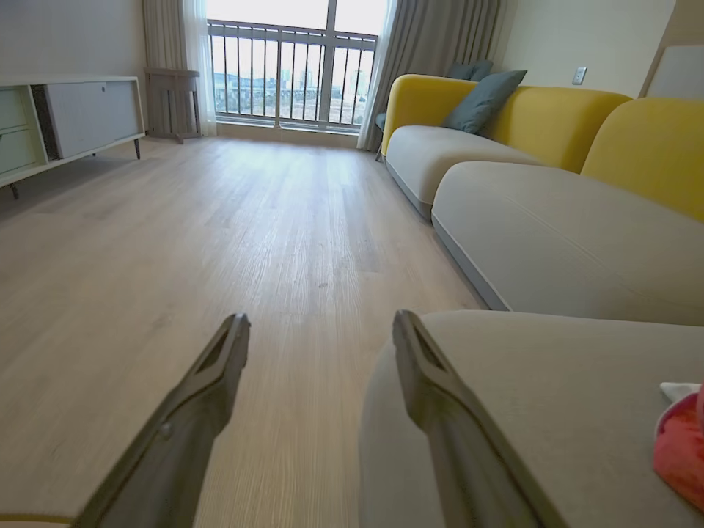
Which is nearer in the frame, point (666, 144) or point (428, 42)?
point (666, 144)

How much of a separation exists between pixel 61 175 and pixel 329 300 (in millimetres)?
1878

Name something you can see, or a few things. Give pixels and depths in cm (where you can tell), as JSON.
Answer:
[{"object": "seat", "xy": [545, 410], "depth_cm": 31.7}, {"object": "balcony window", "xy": [289, 65]}]

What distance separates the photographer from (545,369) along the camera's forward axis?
0.361m

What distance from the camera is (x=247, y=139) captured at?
341.1 centimetres

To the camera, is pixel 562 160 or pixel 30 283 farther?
pixel 562 160

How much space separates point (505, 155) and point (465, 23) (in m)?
2.246

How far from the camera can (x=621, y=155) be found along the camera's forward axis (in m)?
1.406

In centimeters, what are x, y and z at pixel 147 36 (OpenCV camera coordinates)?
(-162.4, -182.1, 269.6)

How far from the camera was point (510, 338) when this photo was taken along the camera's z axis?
403 millimetres

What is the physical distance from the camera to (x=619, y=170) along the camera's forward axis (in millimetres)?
1406

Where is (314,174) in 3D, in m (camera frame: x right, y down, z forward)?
(-0.256, -0.615, 2.470)

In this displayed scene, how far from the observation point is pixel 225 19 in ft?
10.262

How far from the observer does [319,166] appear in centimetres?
268.4

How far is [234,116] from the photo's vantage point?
350.1 cm

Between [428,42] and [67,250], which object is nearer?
[67,250]

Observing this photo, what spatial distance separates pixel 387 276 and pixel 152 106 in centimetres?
277.4

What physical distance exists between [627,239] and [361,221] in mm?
1078
